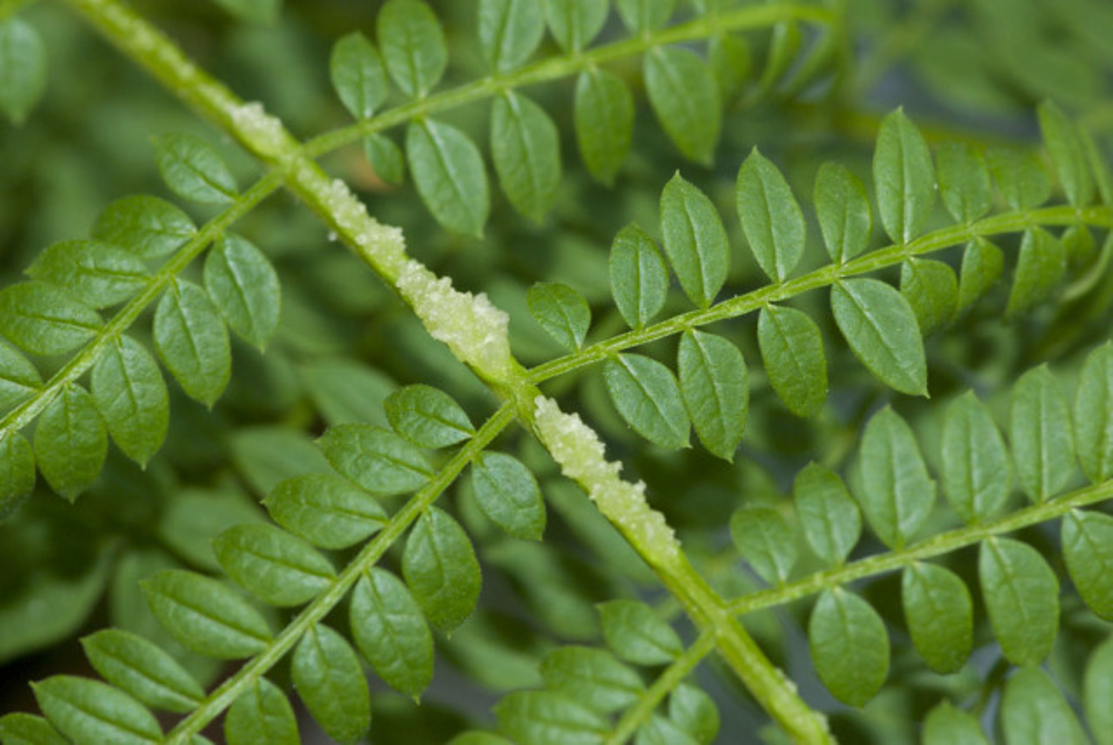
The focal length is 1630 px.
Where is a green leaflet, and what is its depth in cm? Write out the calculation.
Position in the image: (894, 479)
Opposite edges: (885, 408), (903, 545)
Span in the image = sqrt((903 - 885)**2 + (545 - 408)**2) = 138 px
Actual span ~ 1.2 cm
Depth = focal length * actual span / span in the image = 1630 * 1.2 / 138 = 14.2 cm
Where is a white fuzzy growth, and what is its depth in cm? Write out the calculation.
Position in the image: (603, 479)
Opposite edges: (535, 401), (673, 559)
Span in the image = sqrt((673 - 535)**2 + (559 - 401)**2) = 210 px
Actual span ~ 1.9 cm
Depth = focal length * actual span / span in the image = 1630 * 1.9 / 210 = 14.7 cm
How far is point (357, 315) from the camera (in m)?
0.184
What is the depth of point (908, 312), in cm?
14.3
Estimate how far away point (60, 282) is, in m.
0.142
